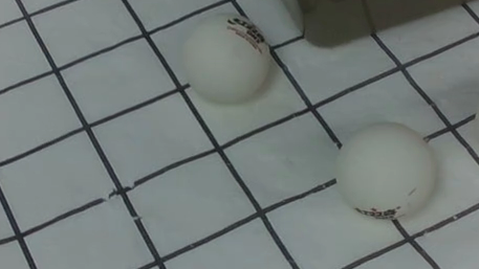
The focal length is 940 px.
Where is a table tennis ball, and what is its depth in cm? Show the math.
Location: (386, 159)
Endpoints: (339, 186), (433, 155)
Size in the image = √((433 − 339)² + (186 − 155)²) = 99 px
Real size ≈ 4.0 cm
Depth = focal length × real size / size in the image = 940 × 4.0 / 99 = 38.0 cm
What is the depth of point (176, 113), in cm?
43.8
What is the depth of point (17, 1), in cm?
48.6
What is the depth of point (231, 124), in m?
0.433
